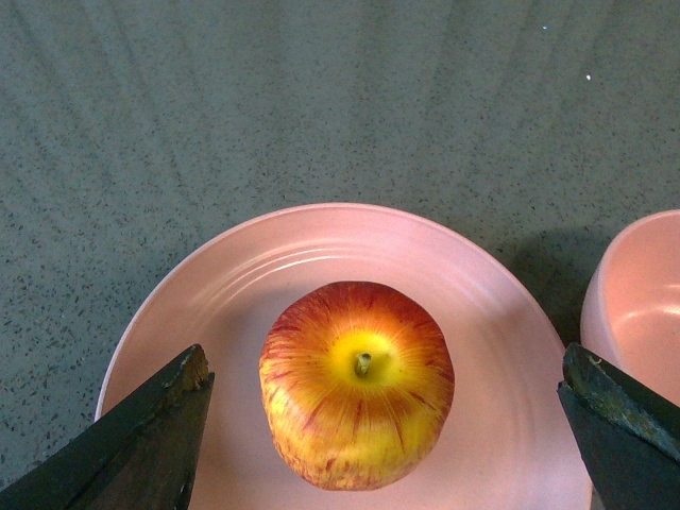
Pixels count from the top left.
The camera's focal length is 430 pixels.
measured fingertip distance to the apple: 1.5 in
gripper tip distance to the plate @ (x=504, y=454): 4.5 in
end effector lateral offset to the pink bowl @ (x=631, y=305): right 5.7 in
remaining gripper advance to the pink bowl @ (x=631, y=305): 4.0 in
